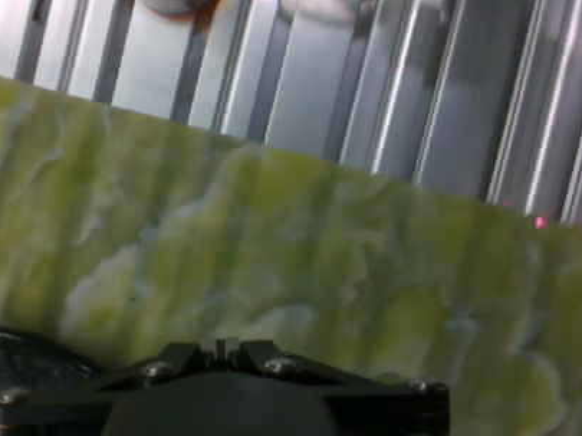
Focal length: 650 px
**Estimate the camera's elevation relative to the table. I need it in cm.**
About 30.9 centimeters.

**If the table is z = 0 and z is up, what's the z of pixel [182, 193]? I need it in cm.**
About 0.0 centimeters.

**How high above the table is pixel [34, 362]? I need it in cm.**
About 1.6 centimeters.

